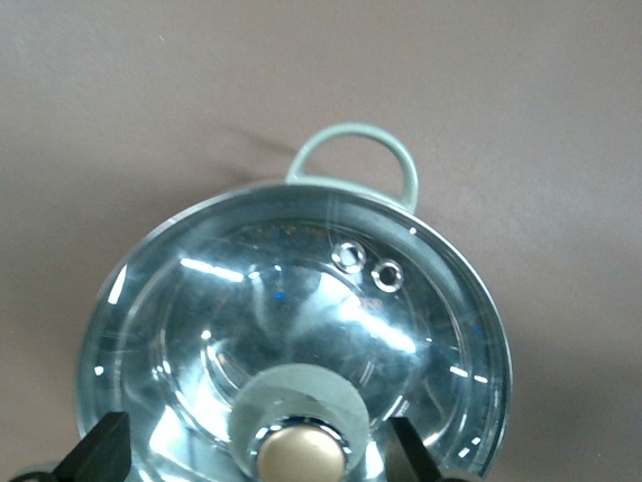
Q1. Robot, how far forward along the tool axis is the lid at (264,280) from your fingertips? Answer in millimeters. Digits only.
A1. 143

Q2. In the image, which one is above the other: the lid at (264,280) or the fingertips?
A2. the lid at (264,280)

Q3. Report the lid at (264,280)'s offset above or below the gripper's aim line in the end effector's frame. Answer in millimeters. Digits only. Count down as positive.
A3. -46

